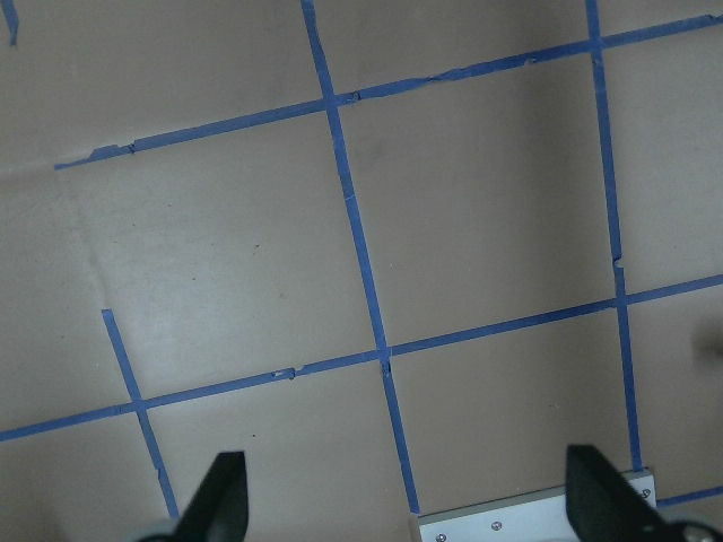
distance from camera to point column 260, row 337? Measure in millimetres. 505 millimetres.
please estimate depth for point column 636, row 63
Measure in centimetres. 46.3 centimetres.
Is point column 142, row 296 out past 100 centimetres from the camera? No.
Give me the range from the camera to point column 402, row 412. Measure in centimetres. 53.0 centimetres.
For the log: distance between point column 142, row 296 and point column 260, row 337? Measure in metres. 0.115 metres.
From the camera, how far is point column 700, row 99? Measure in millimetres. 473 millimetres.
